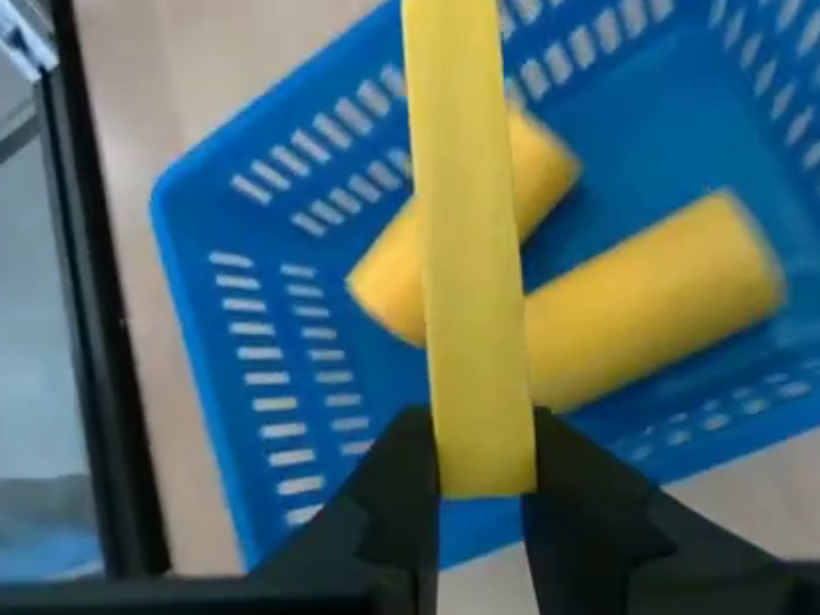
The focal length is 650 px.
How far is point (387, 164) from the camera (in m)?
0.18
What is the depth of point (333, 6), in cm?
21.5
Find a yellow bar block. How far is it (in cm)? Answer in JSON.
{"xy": [470, 259], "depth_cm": 8.9}
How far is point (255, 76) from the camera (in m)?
0.23
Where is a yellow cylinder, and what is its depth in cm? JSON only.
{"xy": [683, 285], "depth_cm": 13.3}
